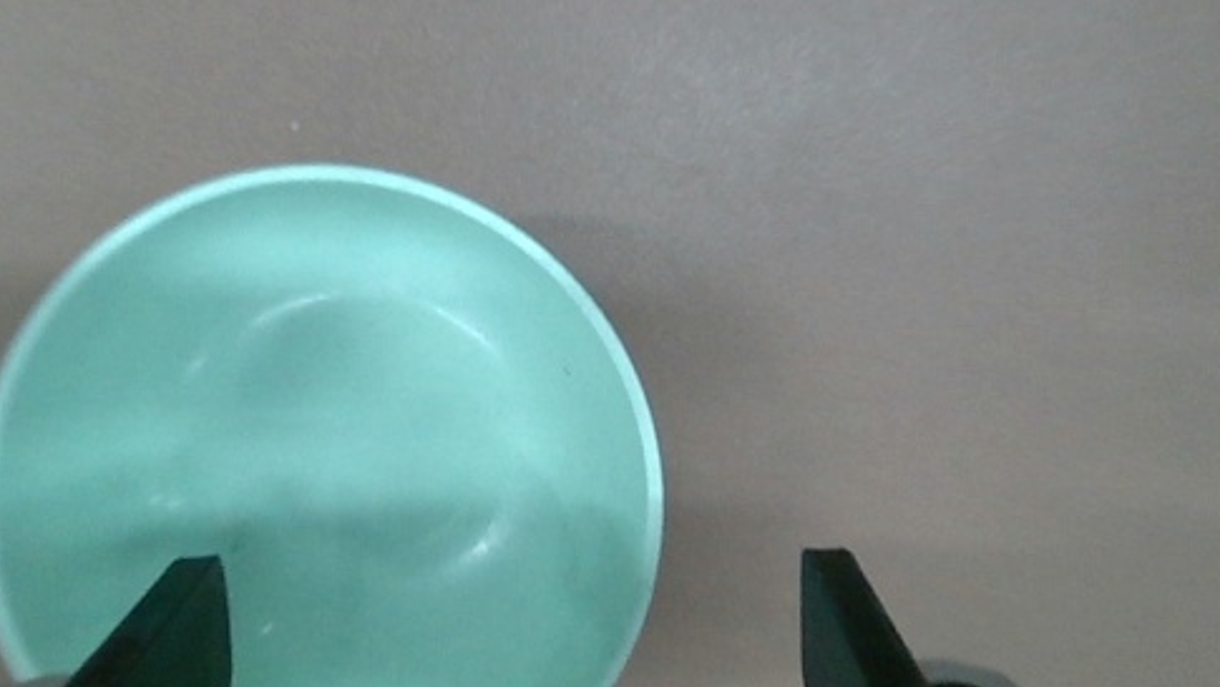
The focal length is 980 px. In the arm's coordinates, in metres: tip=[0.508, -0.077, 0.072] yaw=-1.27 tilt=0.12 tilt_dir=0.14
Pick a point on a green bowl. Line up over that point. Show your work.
Green bowl: pixel (325, 378)
Going straight down, the gripper lands at: (527, 467)
Gap right in the image ≈ -0.049 m
Gap up in the image ≈ 0.021 m
Image right, in the arm's axes = (cos(yaw), sin(yaw)) = (cos(-1.27), sin(-1.27)) = (0.296, -0.955)
Image up, in the arm's axes = (-sin(yaw), cos(yaw)) = (0.955, 0.296)
Move = gap right · image right + gap up · image up = -0.049 · (0.296, -0.955) + 0.021 · (0.955, 0.296) = (0.006, 0.053) m
New position = tip + move = (0.508, -0.077) + (0.006, 0.053) = (0.514, -0.024) m
Length of the move = √(0.006² + 0.053²) = 0.053 m
Lined up already (within 0.02 m)? 0.053 ≥ 0.02, so no
